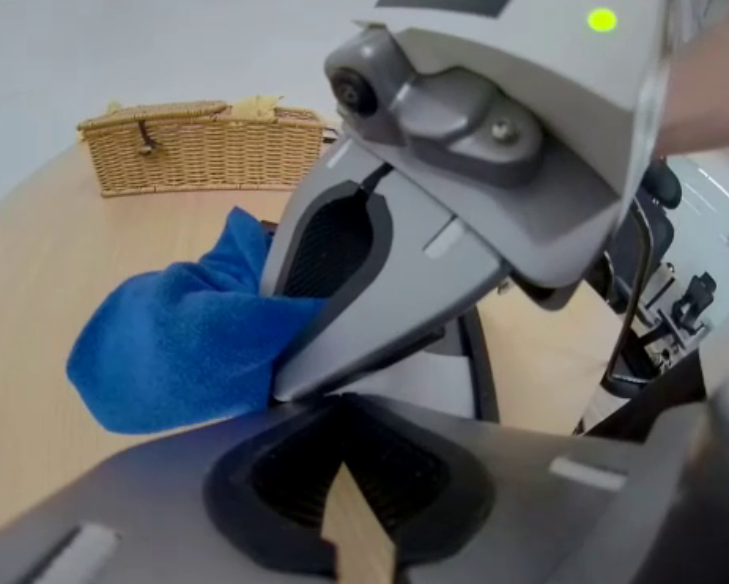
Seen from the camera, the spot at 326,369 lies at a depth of 9cm.
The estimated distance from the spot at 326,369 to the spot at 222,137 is 28cm.
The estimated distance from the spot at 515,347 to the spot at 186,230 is 32cm.
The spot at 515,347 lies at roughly 20cm from the camera.
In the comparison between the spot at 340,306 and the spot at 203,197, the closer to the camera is the spot at 340,306.
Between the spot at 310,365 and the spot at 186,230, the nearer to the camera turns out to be the spot at 310,365.
